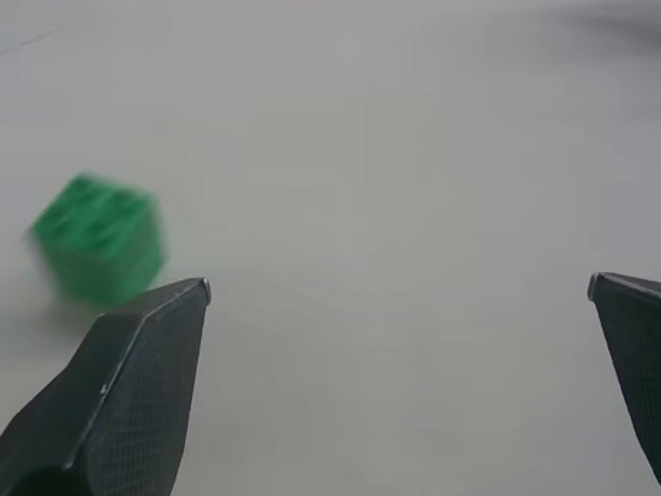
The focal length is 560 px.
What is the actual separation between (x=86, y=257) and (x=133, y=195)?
0.027 meters

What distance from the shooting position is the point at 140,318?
2.88 inches

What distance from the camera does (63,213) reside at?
0.194 meters

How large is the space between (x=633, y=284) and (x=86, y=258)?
164 mm

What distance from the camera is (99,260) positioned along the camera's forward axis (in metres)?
0.186

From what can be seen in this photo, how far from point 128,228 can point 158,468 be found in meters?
0.133

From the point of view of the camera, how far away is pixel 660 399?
0.078 meters

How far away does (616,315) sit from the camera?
0.091 metres

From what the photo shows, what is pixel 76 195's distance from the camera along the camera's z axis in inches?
7.83

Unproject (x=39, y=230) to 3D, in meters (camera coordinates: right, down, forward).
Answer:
(-0.098, -0.006, 0.191)

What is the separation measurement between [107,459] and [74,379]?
0.033 feet

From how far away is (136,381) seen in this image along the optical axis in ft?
0.223

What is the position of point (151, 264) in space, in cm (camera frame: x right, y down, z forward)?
(-6.7, 0.6, 21.1)

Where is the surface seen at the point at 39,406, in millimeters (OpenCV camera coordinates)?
(-32, 17, 62)

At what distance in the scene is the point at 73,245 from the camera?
18.7 cm

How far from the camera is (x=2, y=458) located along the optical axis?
0.057 m
